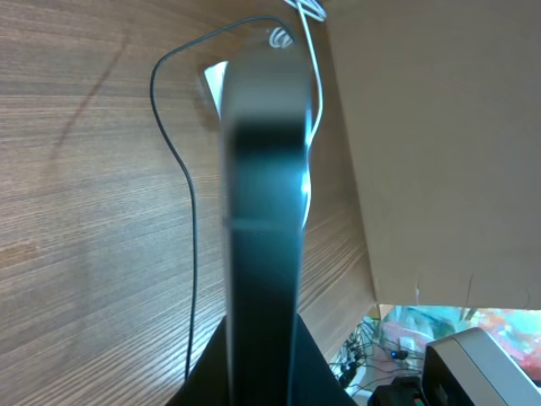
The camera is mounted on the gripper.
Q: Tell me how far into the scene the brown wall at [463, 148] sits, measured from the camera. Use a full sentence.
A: The distance from the camera to the brown wall at [463, 148] is 31.2 inches.
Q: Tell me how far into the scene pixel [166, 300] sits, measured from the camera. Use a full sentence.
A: The distance from the camera to pixel [166, 300] is 18.4 inches.
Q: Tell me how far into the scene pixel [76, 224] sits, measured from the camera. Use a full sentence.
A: The distance from the camera to pixel [76, 224] is 15.2 inches.
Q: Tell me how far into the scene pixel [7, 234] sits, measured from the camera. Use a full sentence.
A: The distance from the camera to pixel [7, 234] is 13.2 inches.
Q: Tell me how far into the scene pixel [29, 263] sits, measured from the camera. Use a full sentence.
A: The distance from the camera to pixel [29, 263] is 13.7 inches.
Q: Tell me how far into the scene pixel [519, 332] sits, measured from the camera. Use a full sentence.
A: The distance from the camera to pixel [519, 332] is 83.2 inches.
